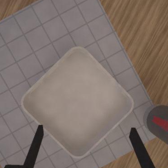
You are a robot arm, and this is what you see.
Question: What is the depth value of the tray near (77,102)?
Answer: 29.5 centimeters

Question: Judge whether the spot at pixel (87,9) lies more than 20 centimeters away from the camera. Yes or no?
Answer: Yes

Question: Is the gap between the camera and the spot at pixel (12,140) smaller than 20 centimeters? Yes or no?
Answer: No

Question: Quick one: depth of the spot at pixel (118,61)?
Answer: 30.0 centimeters

